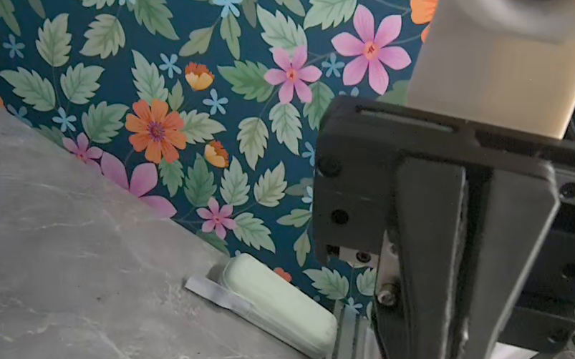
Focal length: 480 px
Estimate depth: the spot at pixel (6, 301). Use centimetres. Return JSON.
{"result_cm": 48.1}
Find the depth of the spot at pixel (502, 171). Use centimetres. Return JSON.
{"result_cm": 13.0}
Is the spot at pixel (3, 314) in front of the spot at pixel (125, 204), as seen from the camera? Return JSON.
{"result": true}
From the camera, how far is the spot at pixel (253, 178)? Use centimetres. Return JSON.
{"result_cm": 74.8}
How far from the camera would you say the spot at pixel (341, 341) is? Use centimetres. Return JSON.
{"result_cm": 67.8}
